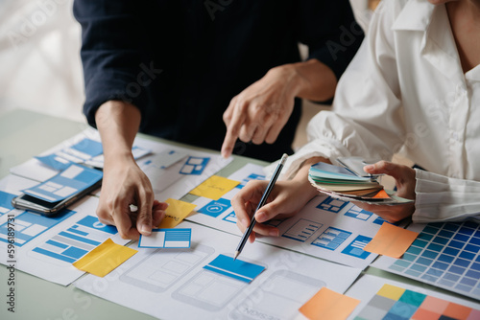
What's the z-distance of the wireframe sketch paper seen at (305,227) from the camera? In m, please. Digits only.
1.18

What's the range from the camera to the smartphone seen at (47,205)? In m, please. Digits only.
1.24

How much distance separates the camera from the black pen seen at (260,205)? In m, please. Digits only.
1.17

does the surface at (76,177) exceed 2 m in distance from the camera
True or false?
false

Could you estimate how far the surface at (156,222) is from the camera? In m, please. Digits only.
1.19

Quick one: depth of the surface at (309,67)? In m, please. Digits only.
1.50

